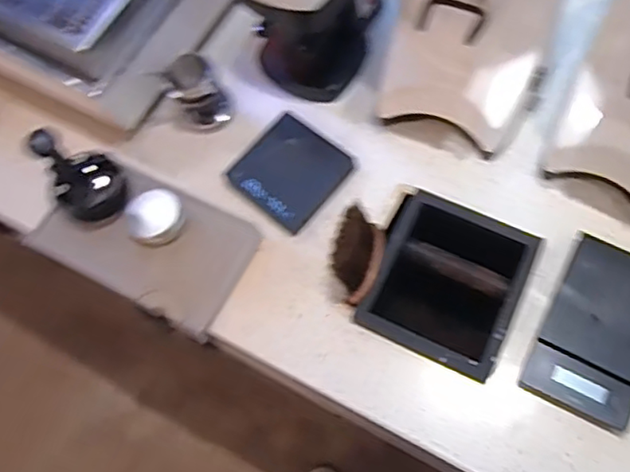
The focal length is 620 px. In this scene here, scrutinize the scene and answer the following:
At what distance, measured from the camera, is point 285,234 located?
759 millimetres

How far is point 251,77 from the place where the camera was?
83.0cm

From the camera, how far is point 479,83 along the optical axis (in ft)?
2.301

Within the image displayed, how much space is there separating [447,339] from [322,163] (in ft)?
0.907

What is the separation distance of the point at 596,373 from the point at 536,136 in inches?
11.53

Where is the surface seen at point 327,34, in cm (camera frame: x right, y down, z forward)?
(1.8, -26.0, 78.5)

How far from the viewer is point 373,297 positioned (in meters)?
0.710

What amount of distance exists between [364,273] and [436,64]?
0.259 meters

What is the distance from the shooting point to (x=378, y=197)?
76.1cm

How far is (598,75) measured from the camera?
0.657 meters

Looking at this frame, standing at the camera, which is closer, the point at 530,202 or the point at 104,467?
the point at 530,202

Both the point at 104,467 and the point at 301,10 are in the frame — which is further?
the point at 104,467

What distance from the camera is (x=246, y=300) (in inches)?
29.35

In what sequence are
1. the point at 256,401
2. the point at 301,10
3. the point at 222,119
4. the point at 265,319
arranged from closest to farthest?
the point at 301,10 < the point at 265,319 < the point at 222,119 < the point at 256,401

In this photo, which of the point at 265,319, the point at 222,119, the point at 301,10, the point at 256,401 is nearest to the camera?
the point at 301,10

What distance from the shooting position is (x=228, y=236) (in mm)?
765

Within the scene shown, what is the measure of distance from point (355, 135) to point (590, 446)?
446 millimetres

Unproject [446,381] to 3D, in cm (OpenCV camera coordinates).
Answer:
(14.4, 15.7, 67.4)

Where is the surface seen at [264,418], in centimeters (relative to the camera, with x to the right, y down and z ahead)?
(-10.3, 39.3, 140.0)

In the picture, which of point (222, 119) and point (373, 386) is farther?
point (222, 119)

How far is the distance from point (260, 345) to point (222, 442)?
2.506 feet

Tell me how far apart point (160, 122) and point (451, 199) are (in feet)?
1.284

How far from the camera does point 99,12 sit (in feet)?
2.371
